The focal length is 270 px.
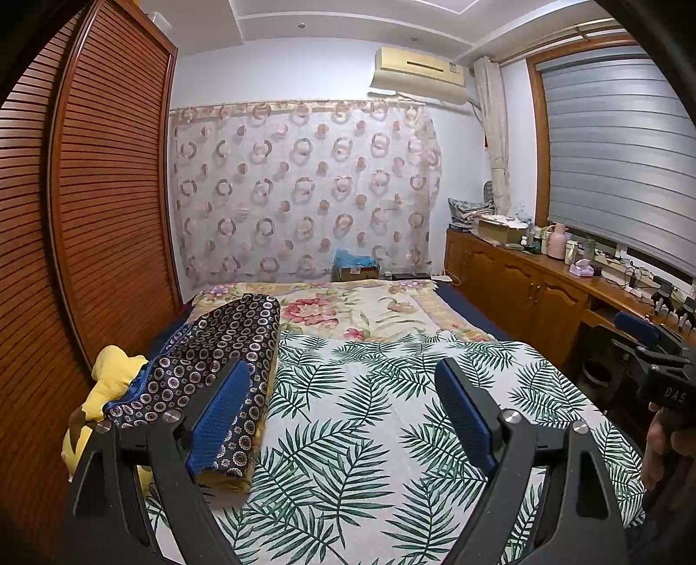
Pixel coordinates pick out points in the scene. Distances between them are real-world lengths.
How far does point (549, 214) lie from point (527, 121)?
778 millimetres

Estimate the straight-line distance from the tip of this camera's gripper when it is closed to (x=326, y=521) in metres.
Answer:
0.202

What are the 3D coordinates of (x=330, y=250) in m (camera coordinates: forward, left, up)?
(2.166, 0.085, 0.340)

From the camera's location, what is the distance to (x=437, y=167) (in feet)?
6.663

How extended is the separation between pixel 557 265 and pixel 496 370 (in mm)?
1327

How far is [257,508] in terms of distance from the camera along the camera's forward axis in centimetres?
20.0

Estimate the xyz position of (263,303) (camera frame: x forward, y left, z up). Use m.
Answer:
(0.418, 0.124, -0.017)

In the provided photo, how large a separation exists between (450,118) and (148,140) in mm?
2316

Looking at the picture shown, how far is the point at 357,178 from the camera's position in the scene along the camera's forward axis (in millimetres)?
1997

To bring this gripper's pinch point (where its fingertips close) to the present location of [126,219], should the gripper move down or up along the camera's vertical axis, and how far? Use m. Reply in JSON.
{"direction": "up", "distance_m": 0.302}

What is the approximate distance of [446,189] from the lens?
7.003ft

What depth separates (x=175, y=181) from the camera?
5.728 feet

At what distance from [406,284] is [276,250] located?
1089mm

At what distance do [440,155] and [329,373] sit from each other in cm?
225.2

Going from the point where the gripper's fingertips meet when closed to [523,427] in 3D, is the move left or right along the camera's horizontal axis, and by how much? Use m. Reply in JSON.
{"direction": "right", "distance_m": 0.057}

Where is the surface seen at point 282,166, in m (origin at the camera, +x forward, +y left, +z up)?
(1.874, 0.448, 0.967)

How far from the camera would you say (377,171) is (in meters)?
1.992

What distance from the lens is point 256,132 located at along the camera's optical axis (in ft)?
5.700

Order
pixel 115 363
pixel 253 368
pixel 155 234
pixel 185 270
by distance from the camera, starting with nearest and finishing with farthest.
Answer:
pixel 253 368 → pixel 115 363 → pixel 155 234 → pixel 185 270

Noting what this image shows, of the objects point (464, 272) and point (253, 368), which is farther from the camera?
point (464, 272)

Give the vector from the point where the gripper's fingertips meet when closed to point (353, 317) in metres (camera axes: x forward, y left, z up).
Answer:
(1.059, -0.058, -0.078)

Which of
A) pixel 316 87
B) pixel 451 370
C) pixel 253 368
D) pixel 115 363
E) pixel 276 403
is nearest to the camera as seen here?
pixel 451 370

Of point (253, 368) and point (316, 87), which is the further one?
point (316, 87)

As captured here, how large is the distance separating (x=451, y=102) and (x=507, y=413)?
2.631 metres

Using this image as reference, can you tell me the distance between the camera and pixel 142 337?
0.829 m

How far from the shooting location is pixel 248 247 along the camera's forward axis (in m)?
2.042
